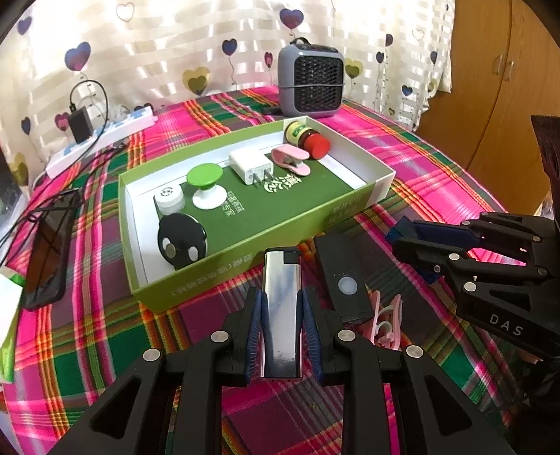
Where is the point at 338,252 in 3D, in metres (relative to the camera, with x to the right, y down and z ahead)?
(0.040, 0.017, 0.149)

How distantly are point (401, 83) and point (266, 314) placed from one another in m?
0.974

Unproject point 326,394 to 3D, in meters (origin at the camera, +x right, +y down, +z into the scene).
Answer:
(0.028, 0.099, 0.105)

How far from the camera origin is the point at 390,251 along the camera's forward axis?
6.98 inches

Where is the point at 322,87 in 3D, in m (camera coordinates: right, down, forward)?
(0.068, -0.225, 0.308)

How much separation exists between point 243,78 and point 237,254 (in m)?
0.522

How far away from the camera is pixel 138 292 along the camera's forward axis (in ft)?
0.354

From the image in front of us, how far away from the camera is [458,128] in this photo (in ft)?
2.223

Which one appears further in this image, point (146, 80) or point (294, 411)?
point (146, 80)

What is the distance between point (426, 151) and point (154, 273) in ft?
1.390

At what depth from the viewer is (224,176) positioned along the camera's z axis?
0.755 ft

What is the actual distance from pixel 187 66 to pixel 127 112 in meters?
0.172

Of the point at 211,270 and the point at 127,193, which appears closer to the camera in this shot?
the point at 211,270

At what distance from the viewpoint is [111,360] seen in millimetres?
104

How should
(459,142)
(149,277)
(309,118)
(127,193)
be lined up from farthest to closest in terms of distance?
(459,142) → (309,118) → (127,193) → (149,277)

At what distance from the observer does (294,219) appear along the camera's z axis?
0.147 m

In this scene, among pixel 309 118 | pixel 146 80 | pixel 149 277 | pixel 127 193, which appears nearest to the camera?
pixel 149 277

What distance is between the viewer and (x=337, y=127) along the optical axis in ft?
1.086

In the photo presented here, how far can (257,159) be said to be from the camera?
0.220m

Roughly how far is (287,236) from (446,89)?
104.7cm

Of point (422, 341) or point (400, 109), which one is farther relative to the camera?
point (400, 109)

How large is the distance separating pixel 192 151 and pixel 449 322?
29.1 cm

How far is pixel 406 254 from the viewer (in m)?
0.134
